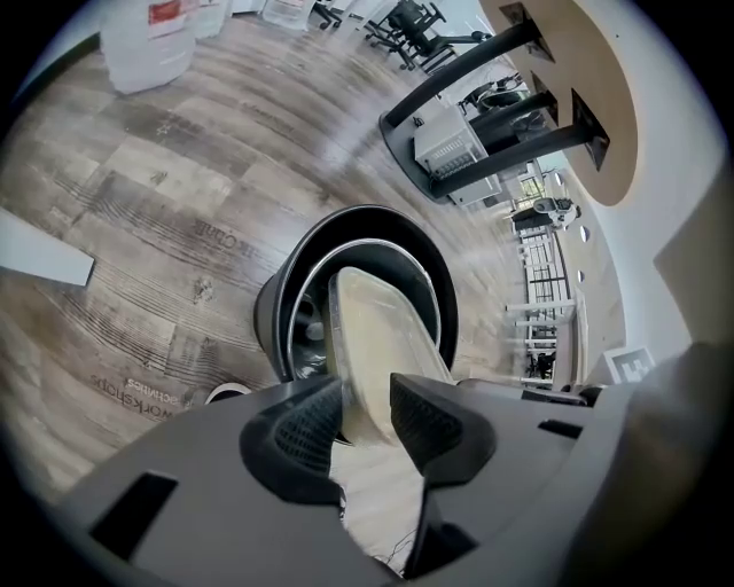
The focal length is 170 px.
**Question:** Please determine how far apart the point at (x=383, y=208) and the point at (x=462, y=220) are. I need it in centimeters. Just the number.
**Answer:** 110.0

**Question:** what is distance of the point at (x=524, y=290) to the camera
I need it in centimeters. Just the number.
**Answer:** 327.7

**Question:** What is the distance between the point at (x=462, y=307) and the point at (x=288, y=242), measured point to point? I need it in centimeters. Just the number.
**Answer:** 85.2

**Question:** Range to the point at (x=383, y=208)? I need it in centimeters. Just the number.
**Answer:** 15.5

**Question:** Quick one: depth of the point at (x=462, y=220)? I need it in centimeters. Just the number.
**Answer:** 99.7

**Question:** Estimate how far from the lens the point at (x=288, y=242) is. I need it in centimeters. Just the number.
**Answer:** 35.6

